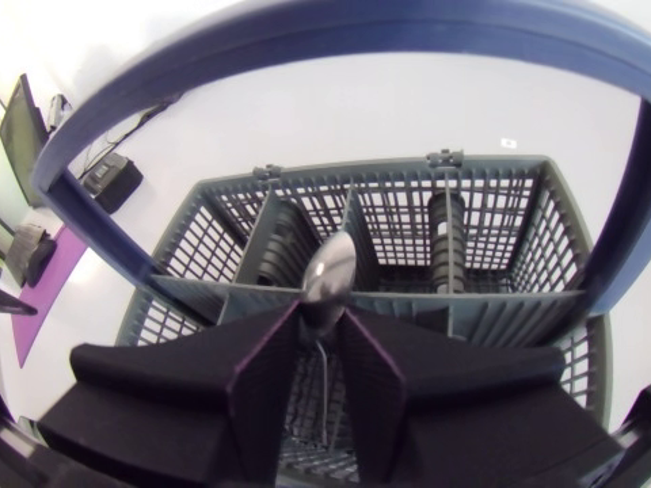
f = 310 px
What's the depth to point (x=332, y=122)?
Depth: 40.2 centimeters.
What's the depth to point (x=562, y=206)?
Depth: 12.0 centimeters.
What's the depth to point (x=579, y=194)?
Depth: 22.3 centimeters.
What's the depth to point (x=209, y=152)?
Depth: 46.6 centimeters.
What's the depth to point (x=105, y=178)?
Depth: 46.5 centimeters.
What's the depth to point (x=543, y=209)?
Depth: 14.6 centimeters.
